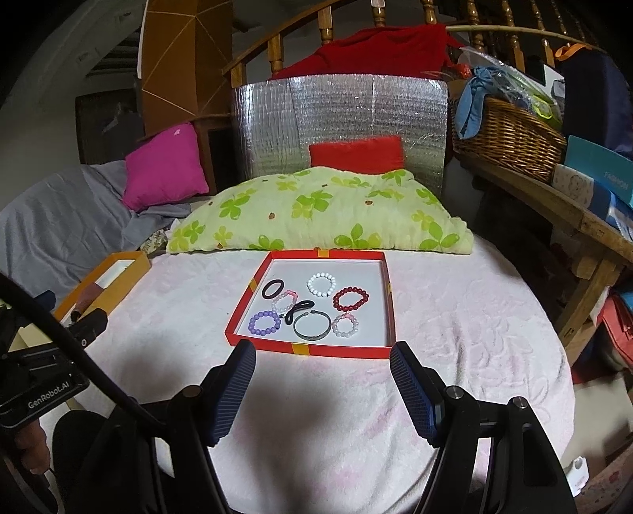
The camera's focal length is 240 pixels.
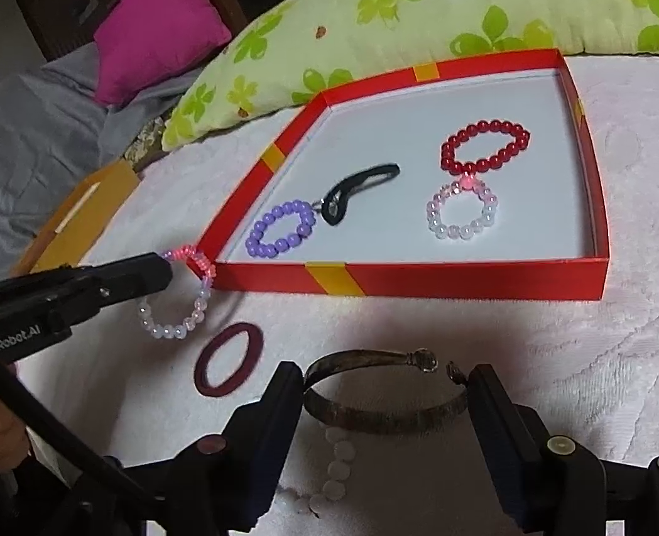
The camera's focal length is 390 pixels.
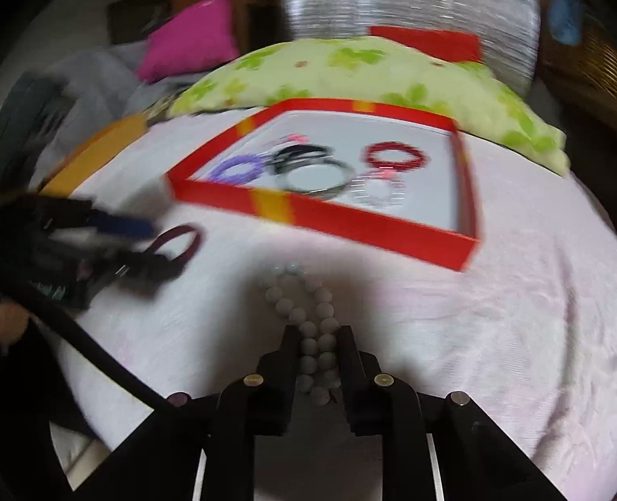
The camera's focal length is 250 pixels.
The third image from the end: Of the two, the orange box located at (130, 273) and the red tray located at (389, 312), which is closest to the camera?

the red tray

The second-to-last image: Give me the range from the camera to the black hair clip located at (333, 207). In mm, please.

273 mm

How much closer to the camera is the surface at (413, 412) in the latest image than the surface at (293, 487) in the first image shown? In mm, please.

150 mm

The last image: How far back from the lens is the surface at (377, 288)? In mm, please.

142 mm

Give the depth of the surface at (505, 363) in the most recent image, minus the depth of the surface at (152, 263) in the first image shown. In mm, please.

-538 mm

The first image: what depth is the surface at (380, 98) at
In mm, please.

809 mm

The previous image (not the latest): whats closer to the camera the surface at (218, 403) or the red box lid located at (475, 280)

the red box lid located at (475, 280)

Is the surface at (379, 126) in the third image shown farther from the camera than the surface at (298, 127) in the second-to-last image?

no

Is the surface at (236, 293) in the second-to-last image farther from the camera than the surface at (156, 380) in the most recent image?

yes

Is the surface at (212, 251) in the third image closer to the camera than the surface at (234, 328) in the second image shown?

yes

